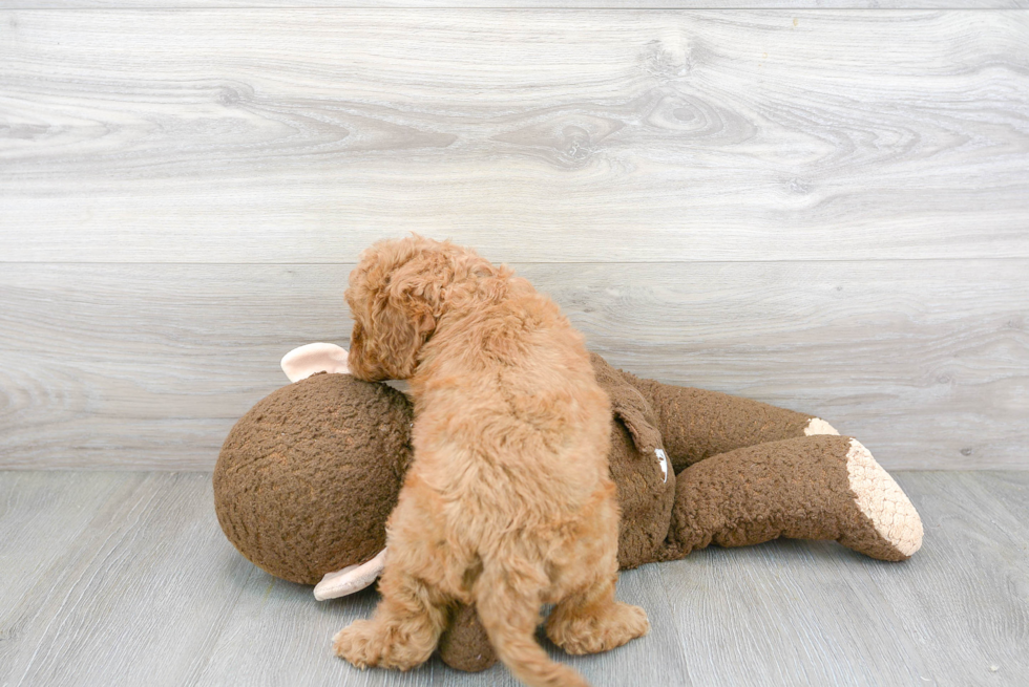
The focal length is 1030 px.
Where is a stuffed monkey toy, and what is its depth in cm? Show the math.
Pixel: (655, 459)
Opposite edges: (214, 475), (902, 491)
Size in the image = √((902 - 214)² + (491 - 475)²) = 688 px
Actual size ≈ 63.0 cm
Distance = focal length × actual size / size in the image = 1030 × 63.0 / 688 = 94.3 cm
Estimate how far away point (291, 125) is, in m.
1.030
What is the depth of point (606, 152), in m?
1.039
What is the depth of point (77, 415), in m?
1.137
